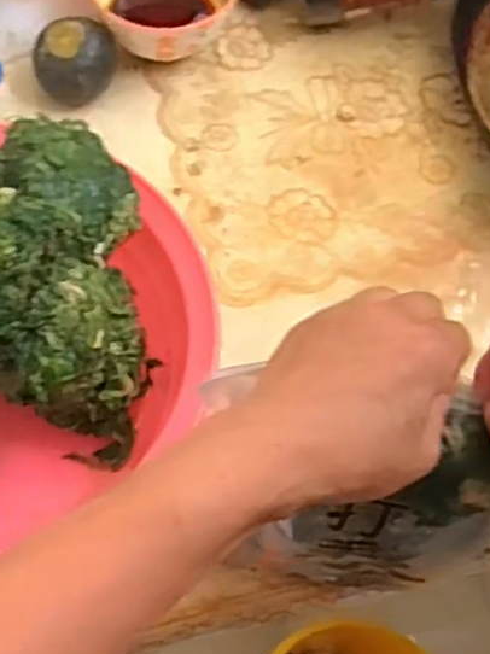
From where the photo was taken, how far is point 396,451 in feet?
1.036

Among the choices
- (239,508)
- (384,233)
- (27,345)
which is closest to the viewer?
(239,508)

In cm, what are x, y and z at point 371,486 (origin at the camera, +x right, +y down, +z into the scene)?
(4.8, 6.1, 31.5)

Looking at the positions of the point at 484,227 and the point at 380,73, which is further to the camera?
the point at 380,73

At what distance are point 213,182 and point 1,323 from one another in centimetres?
31.2

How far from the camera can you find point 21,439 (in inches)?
23.33

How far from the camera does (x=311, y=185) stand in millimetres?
731

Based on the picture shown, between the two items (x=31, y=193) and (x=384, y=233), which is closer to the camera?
(x=31, y=193)

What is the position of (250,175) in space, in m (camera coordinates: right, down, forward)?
(0.004, -0.131, 0.734)

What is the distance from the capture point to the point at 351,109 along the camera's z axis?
2.558ft

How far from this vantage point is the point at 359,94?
0.790 metres

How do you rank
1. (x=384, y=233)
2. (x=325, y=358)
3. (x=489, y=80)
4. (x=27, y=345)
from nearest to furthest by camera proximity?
(x=325, y=358), (x=27, y=345), (x=384, y=233), (x=489, y=80)

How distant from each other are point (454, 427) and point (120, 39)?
510 mm

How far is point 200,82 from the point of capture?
0.780m

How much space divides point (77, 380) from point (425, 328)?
0.795 ft

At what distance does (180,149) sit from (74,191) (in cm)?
24.7

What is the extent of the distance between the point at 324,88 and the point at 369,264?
0.641 feet

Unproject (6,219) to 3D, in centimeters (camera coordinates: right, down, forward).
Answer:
(-13.3, -6.0, 45.6)

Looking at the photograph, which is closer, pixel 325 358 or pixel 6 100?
pixel 325 358

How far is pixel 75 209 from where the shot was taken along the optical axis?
0.510 m

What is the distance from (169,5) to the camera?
814 mm

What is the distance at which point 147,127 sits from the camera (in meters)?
0.745

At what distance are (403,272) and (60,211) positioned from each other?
0.322 meters
